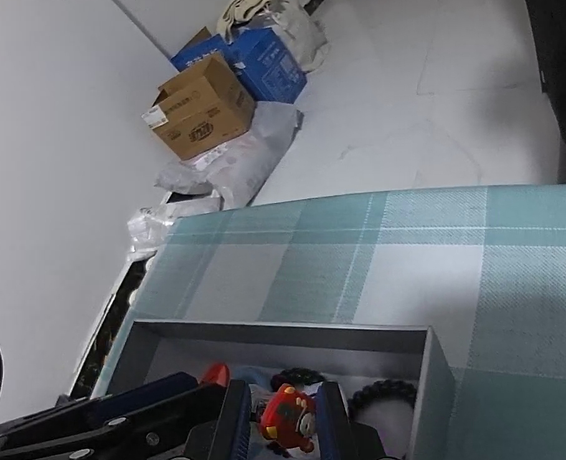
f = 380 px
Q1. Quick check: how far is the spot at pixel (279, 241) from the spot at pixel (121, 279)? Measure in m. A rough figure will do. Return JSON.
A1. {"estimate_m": 0.97}

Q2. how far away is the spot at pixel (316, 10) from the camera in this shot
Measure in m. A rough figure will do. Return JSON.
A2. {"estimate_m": 2.01}

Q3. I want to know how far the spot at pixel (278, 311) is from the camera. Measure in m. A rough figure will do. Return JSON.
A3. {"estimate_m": 0.25}

